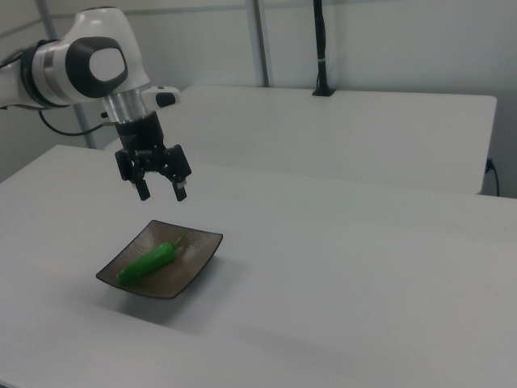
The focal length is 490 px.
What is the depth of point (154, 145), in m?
0.865
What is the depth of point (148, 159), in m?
0.875
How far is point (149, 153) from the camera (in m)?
0.878
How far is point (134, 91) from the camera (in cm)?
81.3
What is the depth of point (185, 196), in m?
0.911
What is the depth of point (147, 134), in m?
0.849
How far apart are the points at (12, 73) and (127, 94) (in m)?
0.170
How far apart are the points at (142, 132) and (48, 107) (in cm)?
15.2
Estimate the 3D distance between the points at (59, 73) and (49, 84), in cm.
3.1
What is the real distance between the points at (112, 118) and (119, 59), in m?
0.114
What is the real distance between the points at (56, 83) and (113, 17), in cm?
14.5
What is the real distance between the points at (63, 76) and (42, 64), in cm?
4.4
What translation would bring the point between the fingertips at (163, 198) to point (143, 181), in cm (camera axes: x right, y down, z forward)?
-4.2, -3.3, 1.4
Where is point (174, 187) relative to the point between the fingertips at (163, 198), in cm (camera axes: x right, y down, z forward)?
2.9, -1.9, -4.4
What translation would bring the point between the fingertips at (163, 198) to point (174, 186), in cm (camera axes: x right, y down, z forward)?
2.9, -2.2, -4.6
